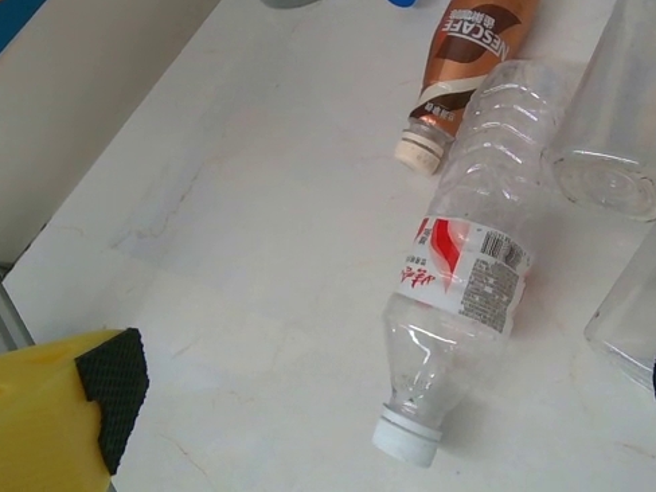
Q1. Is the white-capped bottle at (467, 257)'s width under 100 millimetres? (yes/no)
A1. Yes

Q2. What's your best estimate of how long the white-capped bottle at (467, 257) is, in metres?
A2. 0.23 metres

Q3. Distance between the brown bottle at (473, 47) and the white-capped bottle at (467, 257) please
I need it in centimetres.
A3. 16 centimetres

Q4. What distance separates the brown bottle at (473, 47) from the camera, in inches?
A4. 14 inches

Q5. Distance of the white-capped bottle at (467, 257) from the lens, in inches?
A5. 10 inches

